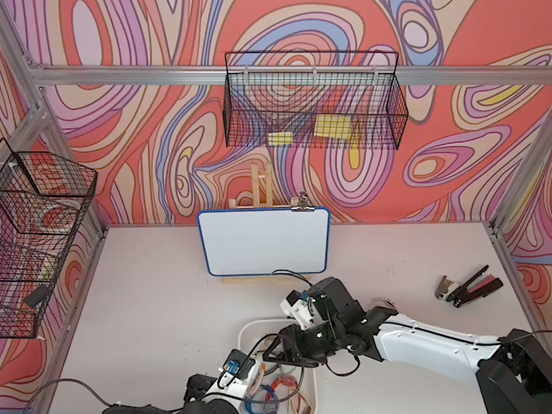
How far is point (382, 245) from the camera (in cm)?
118.4
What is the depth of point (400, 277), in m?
1.115
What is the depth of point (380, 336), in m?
0.633
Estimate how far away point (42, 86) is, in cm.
91.6
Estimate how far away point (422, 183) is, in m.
1.159
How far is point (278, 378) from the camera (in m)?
0.904
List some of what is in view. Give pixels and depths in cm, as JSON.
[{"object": "white board blue rim", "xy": [234, 242], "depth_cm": 98.8}, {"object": "black binder clip", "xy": [303, 205], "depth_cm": 91.7}, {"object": "yellow sticky note", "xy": [338, 126], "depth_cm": 91.3}, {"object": "black red pliers", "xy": [459, 293], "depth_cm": 103.4}]
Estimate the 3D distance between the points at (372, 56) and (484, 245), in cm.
61.9
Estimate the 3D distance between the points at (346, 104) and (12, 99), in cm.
72.8
